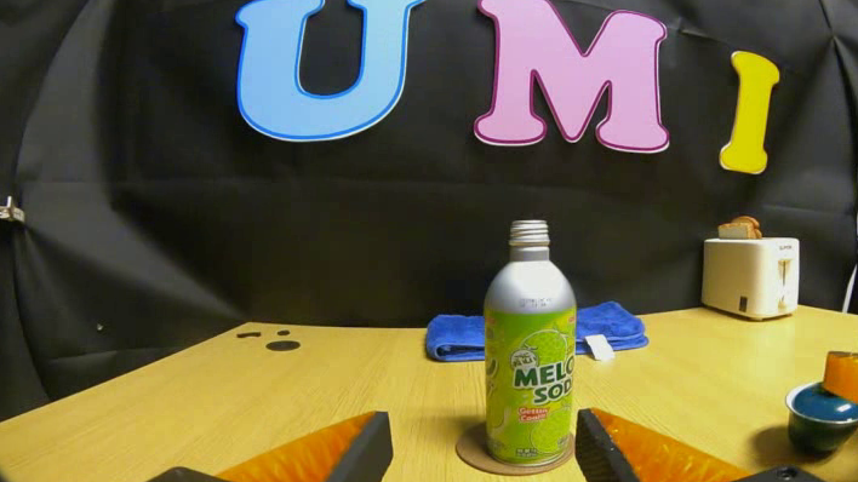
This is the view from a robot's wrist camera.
- width (the bottle): 5.4 cm.
- real distance the bottle at (530, 353) to the coaster at (475, 453): 11.1 cm.
